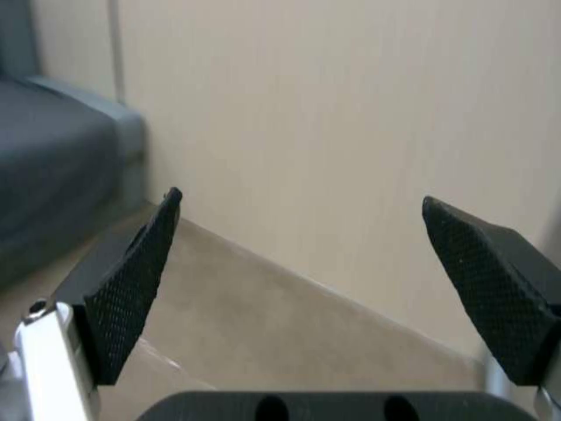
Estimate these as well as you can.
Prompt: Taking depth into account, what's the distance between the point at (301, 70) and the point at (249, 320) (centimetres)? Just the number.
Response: 54.1

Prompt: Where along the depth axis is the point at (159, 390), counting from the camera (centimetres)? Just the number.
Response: 62.8

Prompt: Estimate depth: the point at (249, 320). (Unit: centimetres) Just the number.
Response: 80.9

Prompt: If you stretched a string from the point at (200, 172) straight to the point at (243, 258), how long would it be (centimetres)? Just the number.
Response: 28.0

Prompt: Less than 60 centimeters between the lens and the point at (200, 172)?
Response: Nope.

